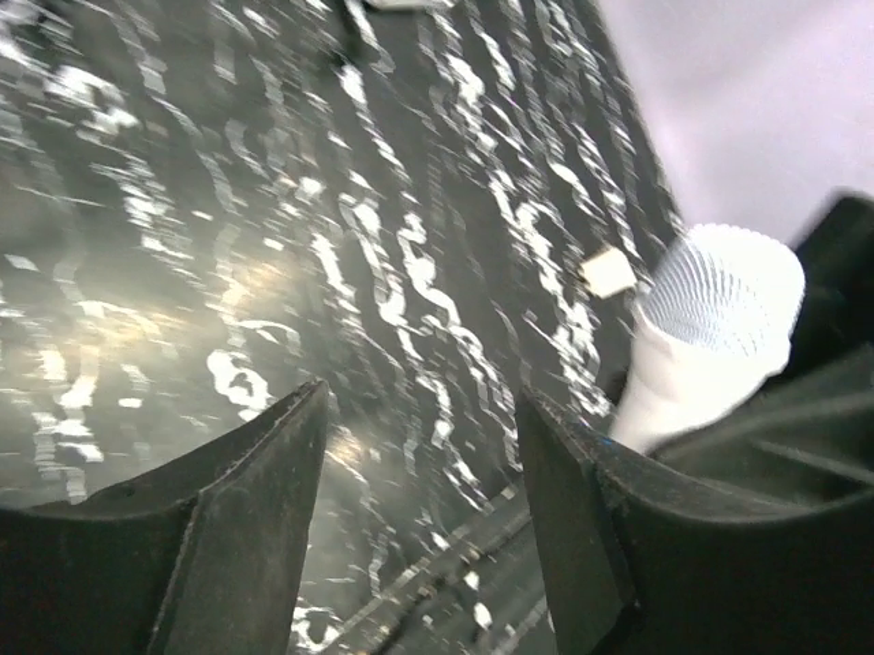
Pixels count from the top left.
- the microphone seen at column 717, row 313 left/right of gripper: Right
- gripper advance needed to reach the microphone seen at column 717, row 313: 27 millimetres
